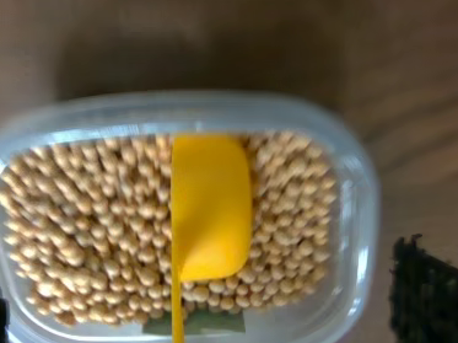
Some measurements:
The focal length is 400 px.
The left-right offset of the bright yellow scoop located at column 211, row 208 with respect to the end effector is 0.010m to the right.
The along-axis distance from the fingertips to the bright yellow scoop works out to 0.055m.
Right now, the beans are 0.086m from the gripper tips.
